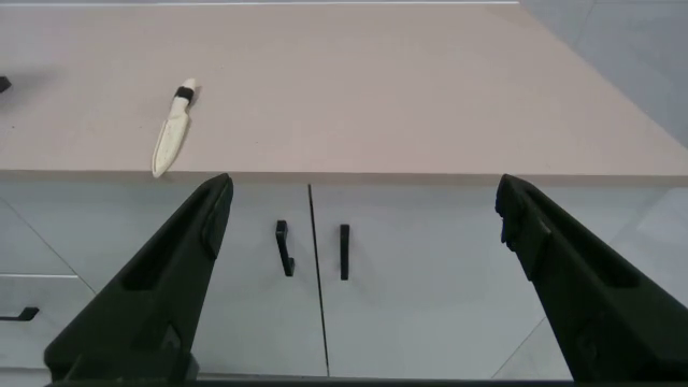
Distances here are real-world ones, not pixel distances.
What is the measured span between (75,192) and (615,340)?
0.510m

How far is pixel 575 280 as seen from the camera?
0.269 ft

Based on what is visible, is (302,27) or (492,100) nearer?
(492,100)

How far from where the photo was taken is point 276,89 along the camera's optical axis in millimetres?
488

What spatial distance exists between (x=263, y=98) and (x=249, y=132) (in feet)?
0.261

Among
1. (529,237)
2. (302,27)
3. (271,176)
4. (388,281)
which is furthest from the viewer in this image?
(302,27)

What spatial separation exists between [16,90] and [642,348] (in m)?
0.695

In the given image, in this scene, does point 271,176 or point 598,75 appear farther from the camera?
point 598,75

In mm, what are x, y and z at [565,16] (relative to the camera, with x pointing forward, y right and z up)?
(822, 534, 423)

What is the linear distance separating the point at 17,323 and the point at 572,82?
3.596 feet

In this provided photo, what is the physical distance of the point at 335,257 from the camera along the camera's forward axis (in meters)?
0.500

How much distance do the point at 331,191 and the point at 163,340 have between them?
1.094 ft

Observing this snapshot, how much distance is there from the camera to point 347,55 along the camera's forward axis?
571mm

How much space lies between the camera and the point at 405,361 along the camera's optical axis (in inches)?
30.23

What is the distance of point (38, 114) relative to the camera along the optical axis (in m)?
0.446

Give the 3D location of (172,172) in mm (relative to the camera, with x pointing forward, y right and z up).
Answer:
(369, -179, 23)

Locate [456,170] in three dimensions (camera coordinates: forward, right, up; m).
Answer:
(0.375, 0.123, 0.025)

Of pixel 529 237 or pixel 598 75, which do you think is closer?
pixel 529 237

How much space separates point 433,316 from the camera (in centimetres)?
61.6

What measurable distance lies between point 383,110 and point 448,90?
0.364 feet

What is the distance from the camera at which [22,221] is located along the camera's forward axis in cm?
45.9

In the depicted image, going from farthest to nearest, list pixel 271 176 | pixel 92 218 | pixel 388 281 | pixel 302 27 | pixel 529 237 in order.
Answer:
pixel 302 27
pixel 388 281
pixel 92 218
pixel 271 176
pixel 529 237

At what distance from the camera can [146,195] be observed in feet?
1.352
